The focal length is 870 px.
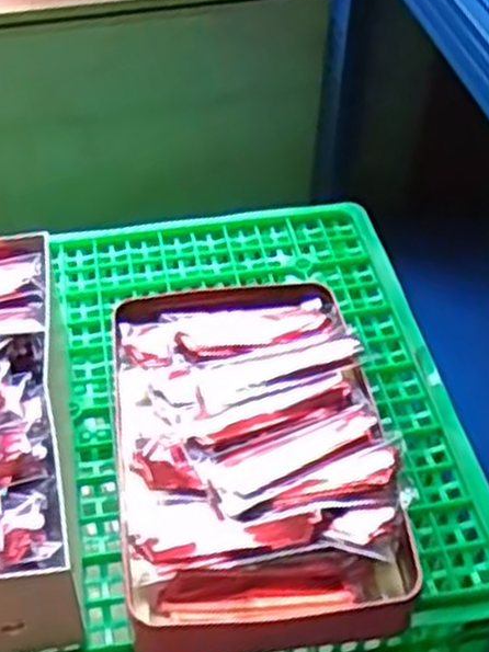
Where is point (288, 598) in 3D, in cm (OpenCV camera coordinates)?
(3.0, 18.8, 62.5)

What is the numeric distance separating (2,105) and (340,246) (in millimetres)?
565

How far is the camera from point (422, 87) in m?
1.206

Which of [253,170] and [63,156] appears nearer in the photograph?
[63,156]

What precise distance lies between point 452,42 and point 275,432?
1.914ft

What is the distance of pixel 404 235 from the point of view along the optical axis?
54.36 inches

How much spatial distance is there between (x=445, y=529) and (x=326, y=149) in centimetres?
75.4

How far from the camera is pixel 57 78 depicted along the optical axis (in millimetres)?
1159

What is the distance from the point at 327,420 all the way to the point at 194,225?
31.4 centimetres

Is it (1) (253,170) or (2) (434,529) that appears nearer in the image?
(2) (434,529)

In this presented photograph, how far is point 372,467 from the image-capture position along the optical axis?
2.135ft

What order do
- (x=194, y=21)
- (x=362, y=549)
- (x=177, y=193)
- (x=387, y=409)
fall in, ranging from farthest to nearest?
(x=177, y=193), (x=194, y=21), (x=387, y=409), (x=362, y=549)

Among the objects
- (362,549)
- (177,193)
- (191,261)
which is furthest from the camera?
(177,193)

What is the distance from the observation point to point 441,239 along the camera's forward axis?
53.38 inches

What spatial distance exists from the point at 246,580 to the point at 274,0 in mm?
781

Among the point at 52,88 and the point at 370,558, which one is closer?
the point at 370,558

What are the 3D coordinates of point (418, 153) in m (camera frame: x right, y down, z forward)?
(0.260, -0.259, 1.309)

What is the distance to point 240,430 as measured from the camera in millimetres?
676

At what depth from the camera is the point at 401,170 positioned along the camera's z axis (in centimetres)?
133.4

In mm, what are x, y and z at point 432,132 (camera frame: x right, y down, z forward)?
(275, -285, 1277)

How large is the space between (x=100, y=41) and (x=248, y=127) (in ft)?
1.128

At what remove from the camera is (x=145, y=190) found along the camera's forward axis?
144.2cm

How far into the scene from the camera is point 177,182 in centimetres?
145.2
